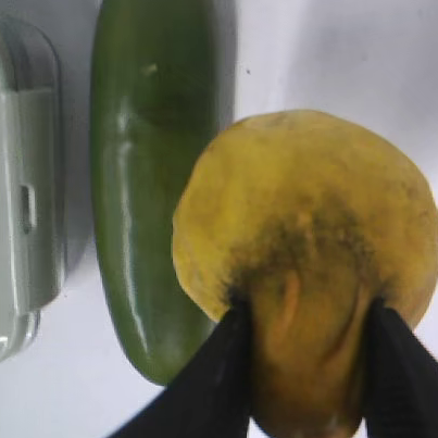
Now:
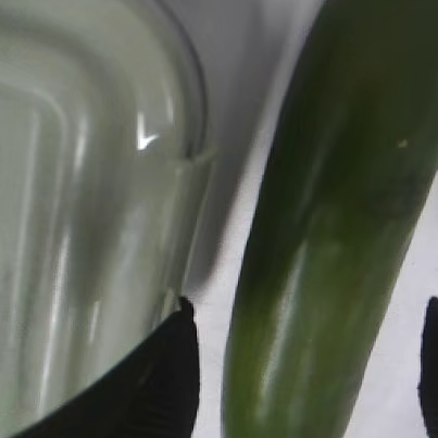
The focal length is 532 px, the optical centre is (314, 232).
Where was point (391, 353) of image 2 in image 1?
hidden
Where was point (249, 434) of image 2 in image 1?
[118, 308]
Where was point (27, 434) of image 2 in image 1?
on the gripper
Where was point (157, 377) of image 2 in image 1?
on the gripper
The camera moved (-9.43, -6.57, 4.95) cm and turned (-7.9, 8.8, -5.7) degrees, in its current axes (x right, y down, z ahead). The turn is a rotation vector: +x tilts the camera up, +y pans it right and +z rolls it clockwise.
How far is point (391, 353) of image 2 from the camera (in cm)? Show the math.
In image 1: hidden, so can't triangulate
Depth by eye: about 18.6 cm
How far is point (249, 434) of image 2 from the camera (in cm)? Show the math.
In image 1: (118, 308)
Lens distortion: small
Without the rotation = (118, 308) rotated by (7.9, -8.8, 5.7) degrees = (17, 212)
Disparity in x = 17 - 249 = -232 px
Pixels from centre = 17 - 314 = -297 px
Depth = (focal length * move right - pixels from centre * move ahead) / disparity = (532 * (-9.43) - (-297) * 4.95) / (-232) = (-5016.76 - (-1470.15)) / (-232) = -3546.61 / (-232) = 15.3 cm
